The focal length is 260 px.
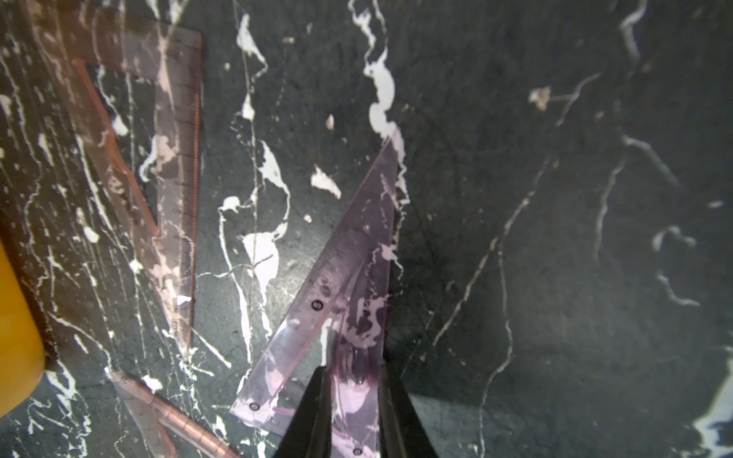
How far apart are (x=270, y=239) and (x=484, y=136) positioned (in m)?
0.066

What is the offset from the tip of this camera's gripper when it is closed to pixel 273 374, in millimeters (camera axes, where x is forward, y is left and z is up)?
(5, 33, -1)

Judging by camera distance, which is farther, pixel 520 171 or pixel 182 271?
pixel 182 271

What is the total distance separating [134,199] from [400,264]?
93mm

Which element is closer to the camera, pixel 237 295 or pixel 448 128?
pixel 448 128

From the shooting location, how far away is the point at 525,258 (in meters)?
0.068

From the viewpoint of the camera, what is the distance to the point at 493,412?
0.084m

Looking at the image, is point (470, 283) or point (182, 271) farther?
point (182, 271)

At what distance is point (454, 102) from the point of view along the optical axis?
61 millimetres

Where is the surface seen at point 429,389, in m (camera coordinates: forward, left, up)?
(0.086, -0.025, -0.050)

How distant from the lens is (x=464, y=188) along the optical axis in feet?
0.217

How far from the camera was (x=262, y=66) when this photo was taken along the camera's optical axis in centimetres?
6.8

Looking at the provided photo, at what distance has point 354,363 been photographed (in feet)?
0.299

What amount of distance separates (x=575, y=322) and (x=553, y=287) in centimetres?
1.2

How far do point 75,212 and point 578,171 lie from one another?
0.163 metres

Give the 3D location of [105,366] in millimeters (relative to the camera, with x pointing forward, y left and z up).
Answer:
(122, 120, -60)

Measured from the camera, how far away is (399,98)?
63mm

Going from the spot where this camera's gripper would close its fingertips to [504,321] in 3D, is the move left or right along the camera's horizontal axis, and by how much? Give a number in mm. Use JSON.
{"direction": "right", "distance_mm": 42}

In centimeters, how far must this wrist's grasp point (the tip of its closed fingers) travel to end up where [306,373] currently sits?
1.9

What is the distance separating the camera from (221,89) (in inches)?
2.83

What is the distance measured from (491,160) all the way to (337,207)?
0.042 metres

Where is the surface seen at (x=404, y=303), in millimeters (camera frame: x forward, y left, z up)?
(79, -15, -20)

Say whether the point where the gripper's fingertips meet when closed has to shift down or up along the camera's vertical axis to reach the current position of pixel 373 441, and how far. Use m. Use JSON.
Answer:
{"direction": "down", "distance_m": 0.027}

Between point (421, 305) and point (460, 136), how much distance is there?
0.149 feet

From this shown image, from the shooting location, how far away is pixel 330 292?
0.084 metres
